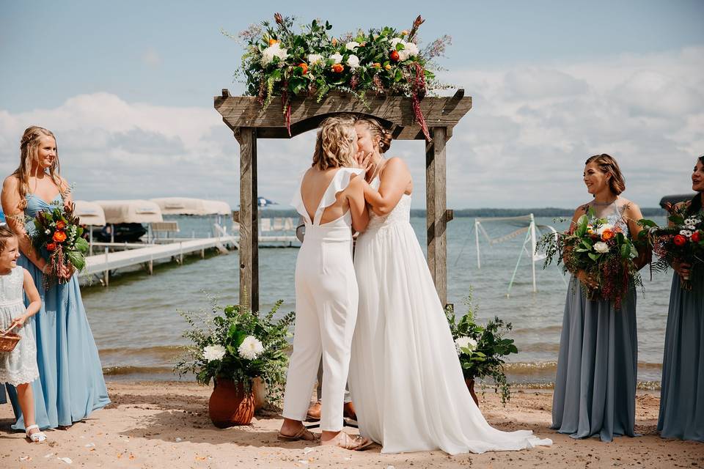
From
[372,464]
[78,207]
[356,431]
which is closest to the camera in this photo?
[372,464]

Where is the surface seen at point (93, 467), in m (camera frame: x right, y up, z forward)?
(-1.57, -1.42, 3.65)

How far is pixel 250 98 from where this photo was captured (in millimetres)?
4926

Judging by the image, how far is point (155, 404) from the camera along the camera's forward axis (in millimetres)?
5508

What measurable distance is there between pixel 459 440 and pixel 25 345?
304 cm

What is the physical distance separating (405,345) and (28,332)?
2.65m

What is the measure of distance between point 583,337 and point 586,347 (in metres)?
0.08

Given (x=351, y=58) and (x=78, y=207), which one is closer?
(x=351, y=58)

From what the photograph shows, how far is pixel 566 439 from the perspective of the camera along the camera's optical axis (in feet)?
14.0

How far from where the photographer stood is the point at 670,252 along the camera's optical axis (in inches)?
162

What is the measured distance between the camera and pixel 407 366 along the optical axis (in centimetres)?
394

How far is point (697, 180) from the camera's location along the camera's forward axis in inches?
165

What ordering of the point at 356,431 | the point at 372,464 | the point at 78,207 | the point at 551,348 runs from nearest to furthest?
1. the point at 372,464
2. the point at 356,431
3. the point at 551,348
4. the point at 78,207

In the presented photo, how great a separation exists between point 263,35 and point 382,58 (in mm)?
983

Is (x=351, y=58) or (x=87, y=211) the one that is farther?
(x=87, y=211)

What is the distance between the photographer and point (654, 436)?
4352 mm

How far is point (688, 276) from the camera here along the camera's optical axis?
4.14 m

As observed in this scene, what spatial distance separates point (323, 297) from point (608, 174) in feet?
7.66

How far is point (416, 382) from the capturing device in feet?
12.9

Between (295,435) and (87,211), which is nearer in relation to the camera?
(295,435)

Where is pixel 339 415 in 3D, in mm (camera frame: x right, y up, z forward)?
(-85, -1193, 3971)

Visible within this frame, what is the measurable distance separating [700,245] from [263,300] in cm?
1457

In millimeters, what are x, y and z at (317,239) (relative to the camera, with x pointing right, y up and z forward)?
(-229, -36, 3959)
